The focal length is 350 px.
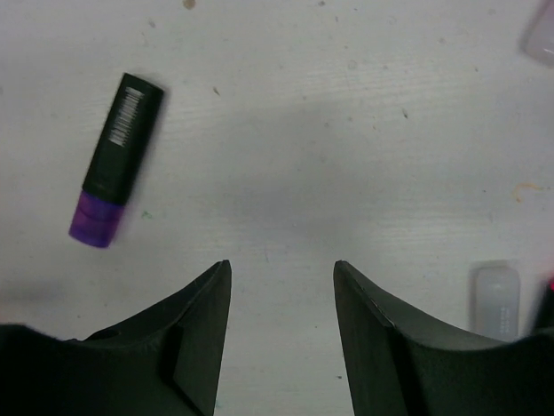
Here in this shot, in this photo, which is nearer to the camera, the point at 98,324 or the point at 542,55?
the point at 542,55

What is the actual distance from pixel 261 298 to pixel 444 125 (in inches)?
5.98

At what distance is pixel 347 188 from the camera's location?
20.6 centimetres

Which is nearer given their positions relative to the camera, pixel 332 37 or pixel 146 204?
pixel 332 37

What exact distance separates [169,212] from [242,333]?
0.096 metres

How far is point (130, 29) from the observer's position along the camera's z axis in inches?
7.74

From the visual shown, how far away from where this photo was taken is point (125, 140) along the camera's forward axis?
19.9 cm

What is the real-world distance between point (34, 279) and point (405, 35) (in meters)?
0.282

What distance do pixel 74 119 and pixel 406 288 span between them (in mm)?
229

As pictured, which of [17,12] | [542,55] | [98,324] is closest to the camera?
[542,55]

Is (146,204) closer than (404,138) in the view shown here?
No

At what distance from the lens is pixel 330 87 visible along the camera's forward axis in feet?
0.634

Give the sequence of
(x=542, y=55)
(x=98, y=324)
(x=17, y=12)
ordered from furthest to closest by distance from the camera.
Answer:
(x=98, y=324), (x=17, y=12), (x=542, y=55)

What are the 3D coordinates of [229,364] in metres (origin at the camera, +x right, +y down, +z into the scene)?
(-0.034, 0.110, 0.245)

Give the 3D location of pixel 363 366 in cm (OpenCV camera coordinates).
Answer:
(2.4, 4.5, 9.7)

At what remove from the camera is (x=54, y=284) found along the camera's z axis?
0.243 meters

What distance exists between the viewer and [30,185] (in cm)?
22.6

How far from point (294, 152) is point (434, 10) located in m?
0.103

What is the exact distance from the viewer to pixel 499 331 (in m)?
0.218

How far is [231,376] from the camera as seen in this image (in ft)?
0.811

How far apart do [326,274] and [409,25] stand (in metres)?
0.148

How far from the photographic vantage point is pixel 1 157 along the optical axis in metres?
0.224

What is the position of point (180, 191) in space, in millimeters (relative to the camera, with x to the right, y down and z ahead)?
(-59, -10, 217)
